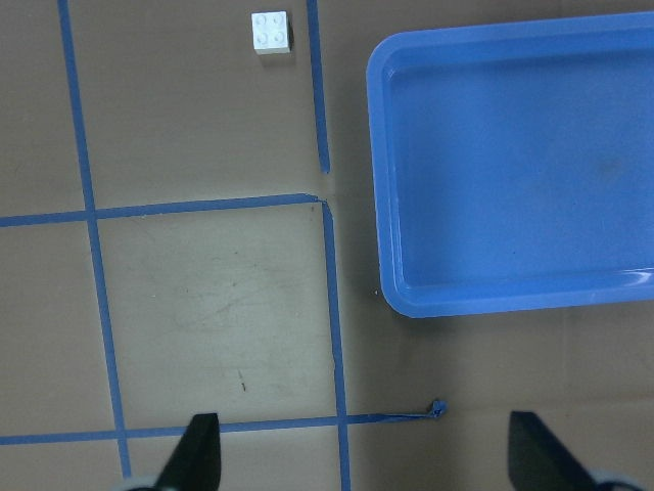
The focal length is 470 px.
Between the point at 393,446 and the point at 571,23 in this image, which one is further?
the point at 393,446

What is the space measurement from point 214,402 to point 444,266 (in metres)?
0.29

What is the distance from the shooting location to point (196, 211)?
48.7 cm

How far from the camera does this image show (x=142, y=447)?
0.52m

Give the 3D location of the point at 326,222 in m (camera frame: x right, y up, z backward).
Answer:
(-0.005, 0.023, -0.486)

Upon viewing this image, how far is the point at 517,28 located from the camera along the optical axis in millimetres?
424

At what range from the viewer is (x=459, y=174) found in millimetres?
474

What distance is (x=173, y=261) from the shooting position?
49.4 centimetres

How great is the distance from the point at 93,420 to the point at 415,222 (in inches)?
16.17

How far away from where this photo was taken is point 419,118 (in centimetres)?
46.8

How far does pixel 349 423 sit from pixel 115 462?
0.26 metres

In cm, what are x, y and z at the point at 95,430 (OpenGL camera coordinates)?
(-26.0, -20.4, -52.0)

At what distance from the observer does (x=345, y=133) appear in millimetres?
474

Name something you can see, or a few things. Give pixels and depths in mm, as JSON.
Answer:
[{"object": "tray", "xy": [511, 165], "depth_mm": 472}]

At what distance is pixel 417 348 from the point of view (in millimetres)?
501

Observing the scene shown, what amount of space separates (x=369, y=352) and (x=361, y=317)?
39 mm

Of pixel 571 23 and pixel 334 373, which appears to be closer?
pixel 571 23
